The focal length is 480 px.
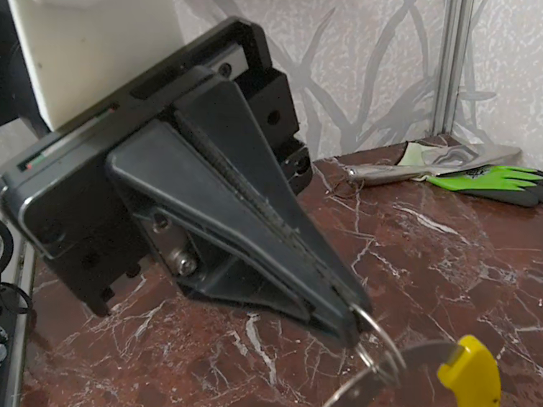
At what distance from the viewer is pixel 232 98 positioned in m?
0.15

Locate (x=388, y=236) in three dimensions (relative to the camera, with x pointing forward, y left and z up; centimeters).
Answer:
(65.3, -15.9, -4.2)

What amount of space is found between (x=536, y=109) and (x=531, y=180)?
0.365 ft

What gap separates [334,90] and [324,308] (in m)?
0.77

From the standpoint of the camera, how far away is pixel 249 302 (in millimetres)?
155

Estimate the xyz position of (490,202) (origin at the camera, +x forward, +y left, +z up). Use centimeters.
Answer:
(70.7, -32.7, 0.2)

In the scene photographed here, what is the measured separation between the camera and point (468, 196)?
0.72m

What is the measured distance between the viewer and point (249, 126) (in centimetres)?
14.3

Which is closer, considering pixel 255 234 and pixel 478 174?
pixel 255 234

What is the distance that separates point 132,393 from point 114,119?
0.39m

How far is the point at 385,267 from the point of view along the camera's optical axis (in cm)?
60.3

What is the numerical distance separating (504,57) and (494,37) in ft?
0.13

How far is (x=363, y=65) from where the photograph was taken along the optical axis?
84.6 centimetres

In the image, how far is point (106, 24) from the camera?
13.8 cm

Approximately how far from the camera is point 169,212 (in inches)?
5.34

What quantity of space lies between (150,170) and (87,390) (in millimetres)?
412

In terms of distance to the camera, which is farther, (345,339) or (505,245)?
(505,245)

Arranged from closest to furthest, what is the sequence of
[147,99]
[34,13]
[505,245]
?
[34,13]
[147,99]
[505,245]

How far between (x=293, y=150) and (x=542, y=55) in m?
0.68

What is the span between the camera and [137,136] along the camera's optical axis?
141 millimetres

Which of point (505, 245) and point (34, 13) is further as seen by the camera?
point (505, 245)

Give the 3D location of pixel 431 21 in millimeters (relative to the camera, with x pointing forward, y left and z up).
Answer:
(846, -287, 304)

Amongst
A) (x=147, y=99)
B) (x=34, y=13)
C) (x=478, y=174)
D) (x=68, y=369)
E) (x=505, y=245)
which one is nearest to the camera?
(x=34, y=13)
